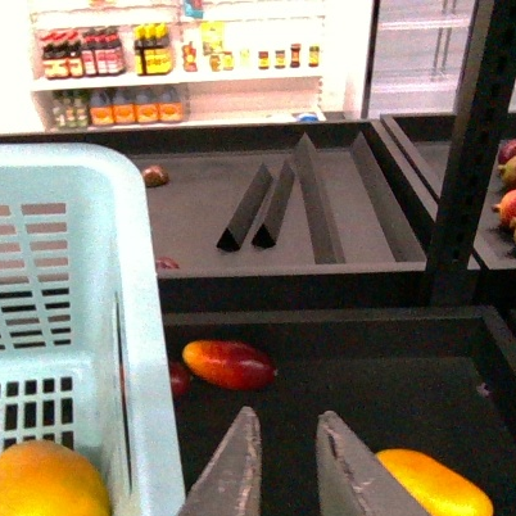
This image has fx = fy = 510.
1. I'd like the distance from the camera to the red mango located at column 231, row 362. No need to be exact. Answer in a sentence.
From the lens, the red mango located at column 231, row 362 is about 66 cm away.
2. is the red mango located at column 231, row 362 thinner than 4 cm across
no
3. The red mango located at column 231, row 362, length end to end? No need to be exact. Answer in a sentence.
The longest measurement of the red mango located at column 231, row 362 is around 12 cm.
